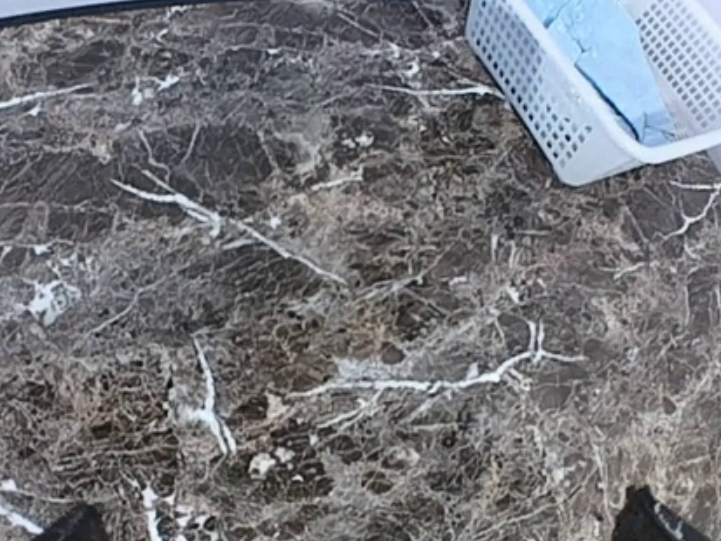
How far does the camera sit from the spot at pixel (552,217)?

49.0 centimetres

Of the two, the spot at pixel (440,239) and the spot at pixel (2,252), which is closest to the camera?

The spot at pixel (2,252)

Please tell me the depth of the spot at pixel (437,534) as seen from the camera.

34.1 centimetres

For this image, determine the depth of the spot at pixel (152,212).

37.3 centimetres

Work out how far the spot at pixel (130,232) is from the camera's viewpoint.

36.2 centimetres

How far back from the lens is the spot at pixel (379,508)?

33.8 centimetres

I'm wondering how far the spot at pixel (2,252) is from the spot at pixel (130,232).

8.4 centimetres

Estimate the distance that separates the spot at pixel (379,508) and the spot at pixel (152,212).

23.4 centimetres

